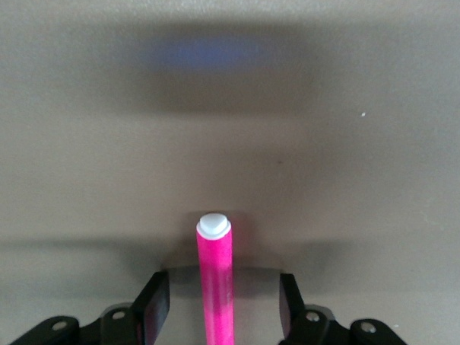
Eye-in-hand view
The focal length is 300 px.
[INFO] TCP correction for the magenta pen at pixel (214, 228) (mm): 3 left / 42 up
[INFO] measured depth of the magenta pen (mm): 129
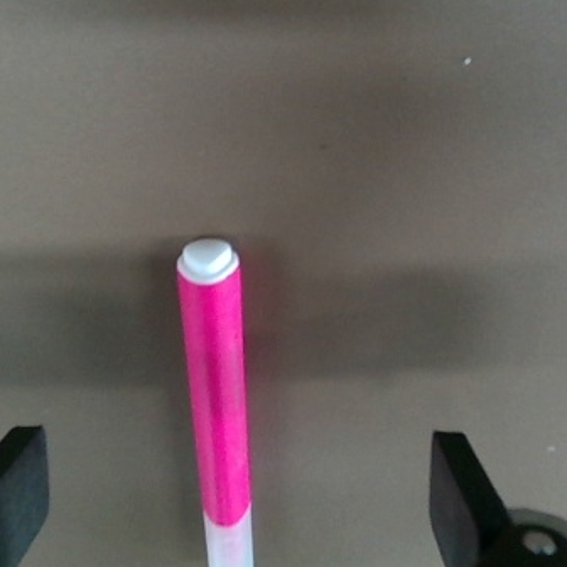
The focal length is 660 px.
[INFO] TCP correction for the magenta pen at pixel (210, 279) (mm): 8 left / 42 up
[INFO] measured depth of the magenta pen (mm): 161
